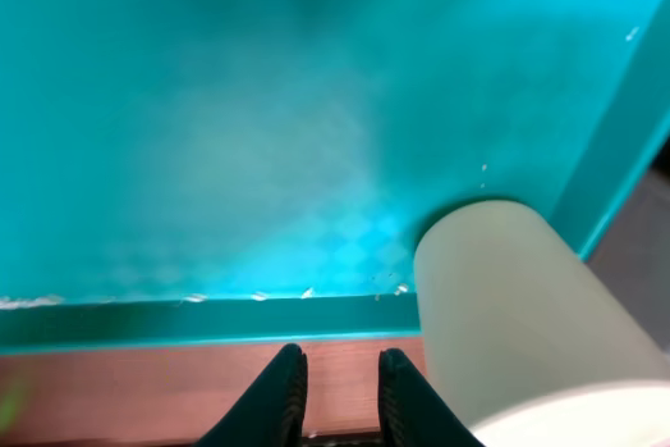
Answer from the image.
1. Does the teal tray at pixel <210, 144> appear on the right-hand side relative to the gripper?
No
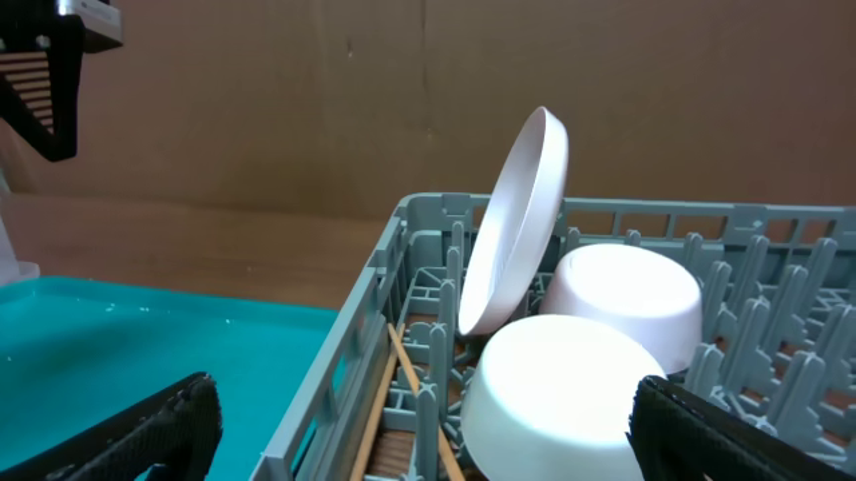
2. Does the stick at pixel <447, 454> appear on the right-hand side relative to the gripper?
Yes
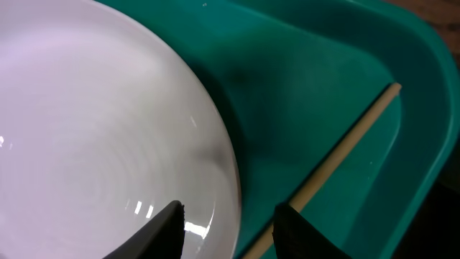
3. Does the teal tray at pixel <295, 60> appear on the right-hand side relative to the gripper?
Yes
